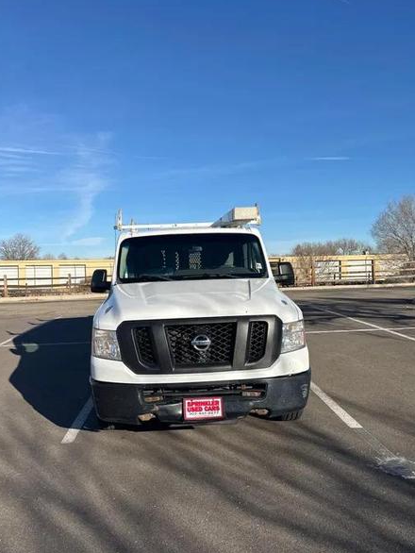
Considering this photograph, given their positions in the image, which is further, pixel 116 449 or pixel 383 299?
pixel 383 299

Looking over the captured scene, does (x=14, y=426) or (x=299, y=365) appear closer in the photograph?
(x=299, y=365)

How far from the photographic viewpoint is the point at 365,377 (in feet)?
23.4

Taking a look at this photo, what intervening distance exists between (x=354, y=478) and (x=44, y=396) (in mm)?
4208

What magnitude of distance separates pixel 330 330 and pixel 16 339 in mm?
7378

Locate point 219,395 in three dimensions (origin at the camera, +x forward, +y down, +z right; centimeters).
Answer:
(417, 98, 10)

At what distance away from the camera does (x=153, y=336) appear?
4.24 metres

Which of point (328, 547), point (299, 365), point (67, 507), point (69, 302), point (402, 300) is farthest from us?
point (69, 302)

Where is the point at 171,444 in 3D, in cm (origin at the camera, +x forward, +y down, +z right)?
(473, 156, -34)

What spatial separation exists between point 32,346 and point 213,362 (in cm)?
762

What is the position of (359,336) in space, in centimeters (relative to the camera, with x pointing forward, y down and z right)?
(1067, 124, 316)

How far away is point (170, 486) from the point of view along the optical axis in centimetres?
385

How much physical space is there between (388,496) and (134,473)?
192 centimetres

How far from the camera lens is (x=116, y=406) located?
4.22 metres

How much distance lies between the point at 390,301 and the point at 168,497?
1637 cm

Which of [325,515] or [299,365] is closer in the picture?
[325,515]

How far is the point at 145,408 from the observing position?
13.6 feet

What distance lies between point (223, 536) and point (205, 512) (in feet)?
1.07

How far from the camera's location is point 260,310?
4374mm

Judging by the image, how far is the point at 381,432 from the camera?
4.88 metres

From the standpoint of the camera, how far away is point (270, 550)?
2962 mm

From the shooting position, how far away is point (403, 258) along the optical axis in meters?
33.6

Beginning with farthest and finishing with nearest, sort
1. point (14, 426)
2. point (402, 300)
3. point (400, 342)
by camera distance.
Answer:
point (402, 300) → point (400, 342) → point (14, 426)
